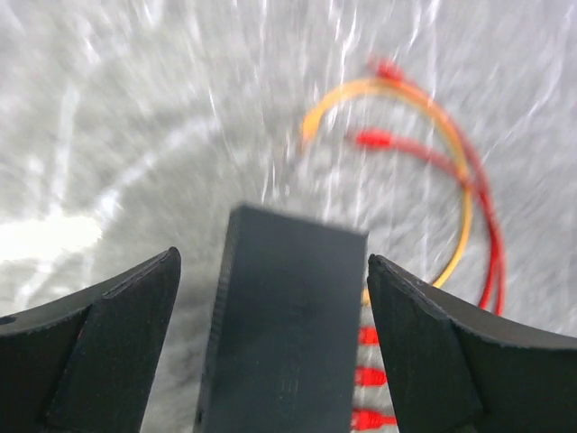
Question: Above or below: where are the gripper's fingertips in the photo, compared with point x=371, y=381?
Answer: In the photo, the gripper's fingertips are above point x=371, y=381.

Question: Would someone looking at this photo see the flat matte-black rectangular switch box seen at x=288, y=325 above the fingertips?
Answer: No.

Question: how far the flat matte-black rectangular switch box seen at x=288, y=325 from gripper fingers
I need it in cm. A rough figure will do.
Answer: 9 centimeters away.

